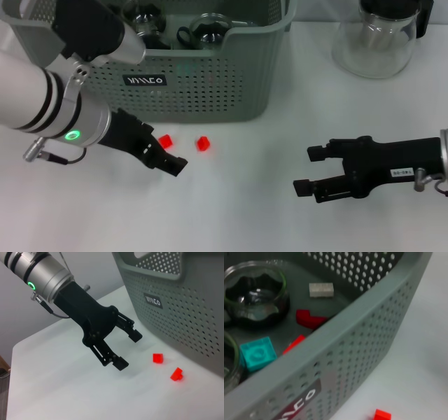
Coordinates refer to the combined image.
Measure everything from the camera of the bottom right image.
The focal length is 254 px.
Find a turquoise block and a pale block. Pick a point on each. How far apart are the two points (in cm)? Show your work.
Turquoise block: at (258, 353), depth ≈ 27.5 cm
Pale block: at (321, 289), depth ≈ 33.6 cm
Gap across the image ≈ 10.6 cm
Depth gap = 33.6 - 27.5 = 6.1 cm
Straight-line distance = √(gap across the image² + depth gap²) = √(10.6² + 6.1²) = 12.2 cm
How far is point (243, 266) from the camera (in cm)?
30.3
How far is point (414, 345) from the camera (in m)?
0.31
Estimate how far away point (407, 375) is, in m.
0.29
